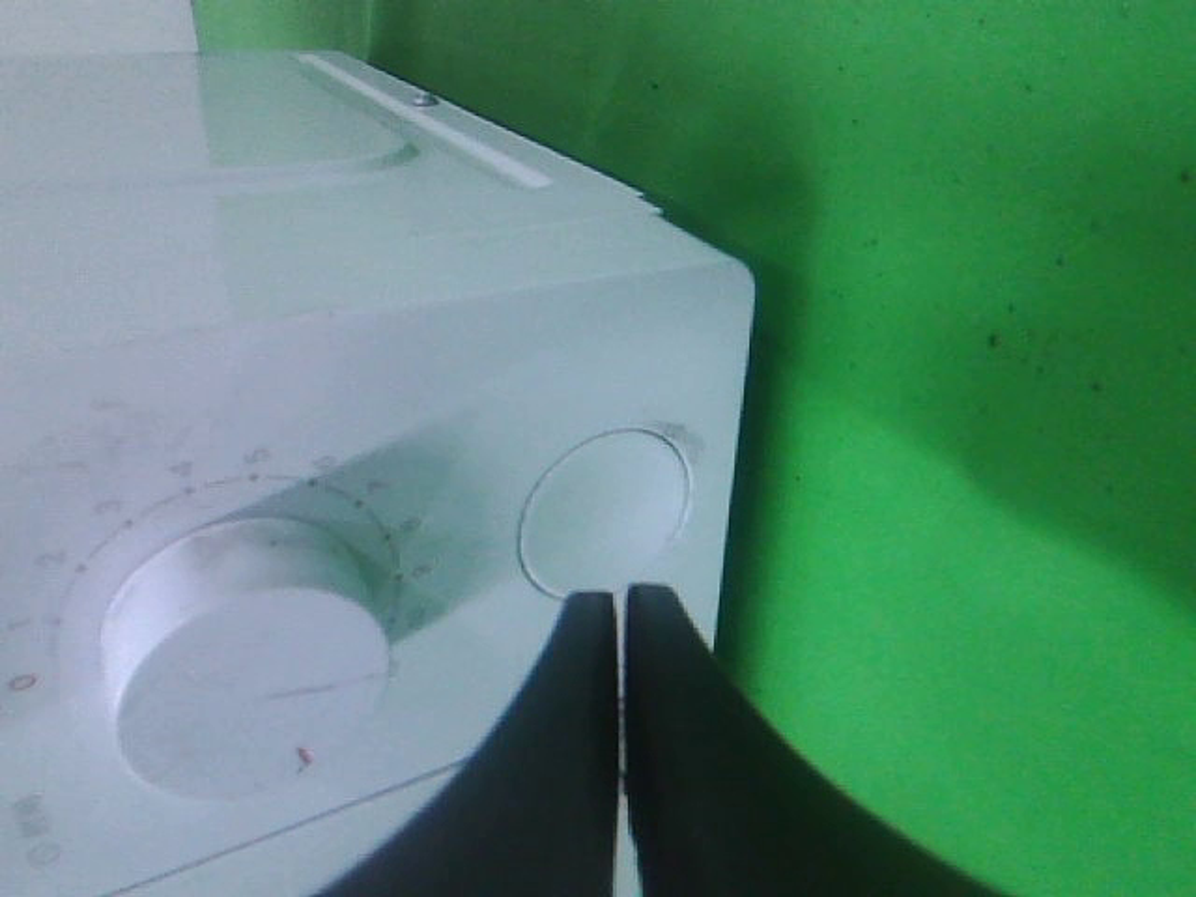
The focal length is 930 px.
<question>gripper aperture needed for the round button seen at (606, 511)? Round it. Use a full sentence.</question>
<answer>Edge to edge, the round button seen at (606, 511) spans 3cm.</answer>
